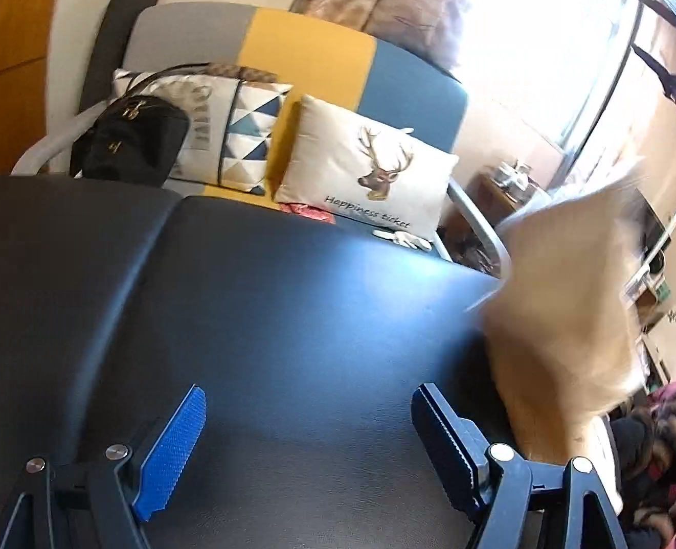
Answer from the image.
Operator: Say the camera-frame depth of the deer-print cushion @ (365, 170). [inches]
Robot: ~33.4 in
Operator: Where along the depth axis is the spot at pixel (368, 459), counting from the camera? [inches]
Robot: ~10.7 in
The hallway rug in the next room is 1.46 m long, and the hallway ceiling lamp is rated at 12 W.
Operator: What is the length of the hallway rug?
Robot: The hallway rug is 1.46 m long.
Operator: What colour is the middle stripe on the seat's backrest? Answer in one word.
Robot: Yellow
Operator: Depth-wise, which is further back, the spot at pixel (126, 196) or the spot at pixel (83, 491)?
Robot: The spot at pixel (126, 196)
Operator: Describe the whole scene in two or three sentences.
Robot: A gripper's two jaws reach over a dark padded surface in an indoor room. Behind it is a seat with a striped back, holding cushions and a bag. A blurry tan object is on the right, and bright light comes through a window.
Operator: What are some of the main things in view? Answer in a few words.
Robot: Sofa, cushions, bag, black padded surface, gripper jaws
